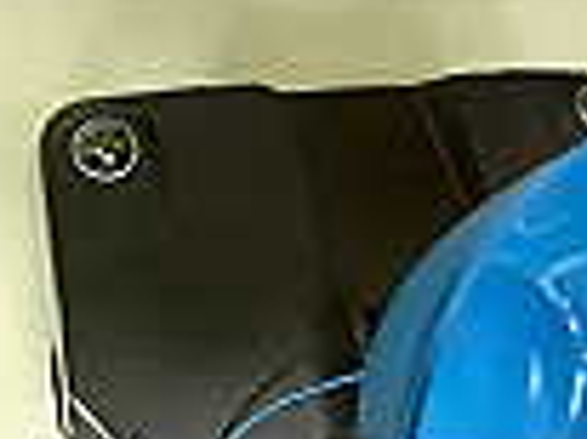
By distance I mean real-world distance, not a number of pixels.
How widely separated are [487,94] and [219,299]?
369 millimetres

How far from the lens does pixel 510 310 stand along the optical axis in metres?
0.183

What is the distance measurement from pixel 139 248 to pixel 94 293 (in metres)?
0.050

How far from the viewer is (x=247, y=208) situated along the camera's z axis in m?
0.449

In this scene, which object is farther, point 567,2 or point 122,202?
point 567,2

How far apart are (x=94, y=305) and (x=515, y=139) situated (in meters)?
0.453

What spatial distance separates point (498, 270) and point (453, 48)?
0.848m

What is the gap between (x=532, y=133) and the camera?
1.883 feet

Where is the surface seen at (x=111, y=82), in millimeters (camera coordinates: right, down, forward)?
(-263, -197, 740)

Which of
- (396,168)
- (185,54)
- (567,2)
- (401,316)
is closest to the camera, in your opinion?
(401,316)

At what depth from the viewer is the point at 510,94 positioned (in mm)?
581

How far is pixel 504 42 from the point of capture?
97.6 cm

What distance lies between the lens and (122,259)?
0.413 metres

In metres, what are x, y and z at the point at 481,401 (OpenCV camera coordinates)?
(0.064, 0.062, 0.177)

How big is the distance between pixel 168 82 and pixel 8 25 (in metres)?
0.229

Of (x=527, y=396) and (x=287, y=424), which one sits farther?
(x=287, y=424)

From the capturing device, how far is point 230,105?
0.475 m

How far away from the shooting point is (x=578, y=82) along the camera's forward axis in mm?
605

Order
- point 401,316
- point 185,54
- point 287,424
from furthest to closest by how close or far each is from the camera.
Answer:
point 185,54, point 287,424, point 401,316

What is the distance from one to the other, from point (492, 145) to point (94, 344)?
43.3cm

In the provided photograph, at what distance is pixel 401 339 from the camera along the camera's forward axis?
0.141 metres

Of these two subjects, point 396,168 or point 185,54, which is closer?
point 396,168

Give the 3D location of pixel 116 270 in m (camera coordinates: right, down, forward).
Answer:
(-0.142, 0.041, 0.409)
